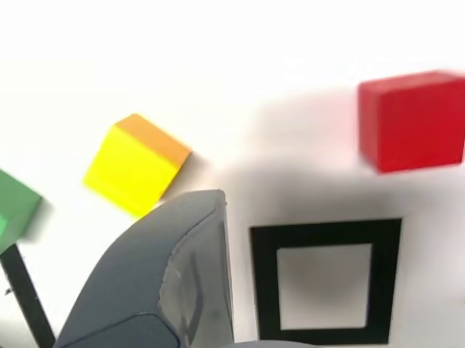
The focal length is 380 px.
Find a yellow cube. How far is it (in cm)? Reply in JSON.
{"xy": [139, 161], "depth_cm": 19.4}
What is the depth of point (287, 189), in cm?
23.5
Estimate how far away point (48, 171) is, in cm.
24.6
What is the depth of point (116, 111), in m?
0.224
